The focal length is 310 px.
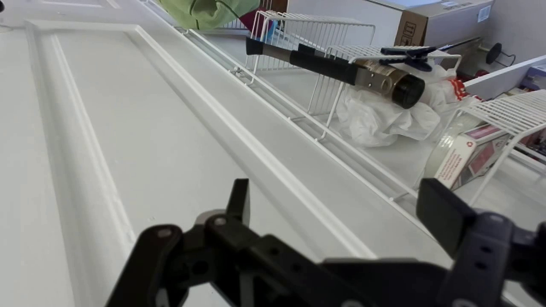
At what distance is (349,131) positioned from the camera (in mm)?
449

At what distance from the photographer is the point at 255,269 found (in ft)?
0.29

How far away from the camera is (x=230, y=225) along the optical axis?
0.11 meters

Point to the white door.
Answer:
(170, 149)

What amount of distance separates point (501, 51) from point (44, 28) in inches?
66.22

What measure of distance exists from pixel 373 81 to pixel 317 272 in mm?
411

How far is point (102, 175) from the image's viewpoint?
32.1cm

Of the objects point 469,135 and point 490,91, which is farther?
point 490,91

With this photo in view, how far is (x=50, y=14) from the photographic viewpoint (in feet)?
2.24

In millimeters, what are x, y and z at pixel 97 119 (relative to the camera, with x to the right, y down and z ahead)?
(-229, -48, 404)

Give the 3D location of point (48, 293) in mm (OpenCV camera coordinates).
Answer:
(-154, 93, 212)

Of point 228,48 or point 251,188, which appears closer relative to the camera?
point 251,188

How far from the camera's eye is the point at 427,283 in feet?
0.28

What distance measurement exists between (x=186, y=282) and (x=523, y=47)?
5.661 feet

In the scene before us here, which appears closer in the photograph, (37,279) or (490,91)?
(37,279)

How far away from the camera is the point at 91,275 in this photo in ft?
0.77

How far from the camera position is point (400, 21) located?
1.20 meters

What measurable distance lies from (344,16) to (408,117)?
3.803 ft
